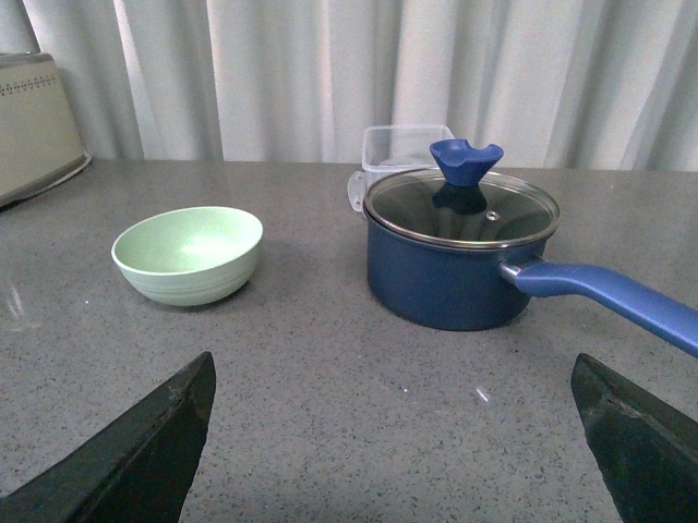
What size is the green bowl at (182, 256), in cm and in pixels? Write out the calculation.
True size ≈ 12.5 cm
Opposite edges: (112, 256), (259, 256)
Size in the image = 259 − 112 = 147 px
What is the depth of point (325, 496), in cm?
24.7
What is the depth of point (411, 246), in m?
0.337
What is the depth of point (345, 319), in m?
0.386
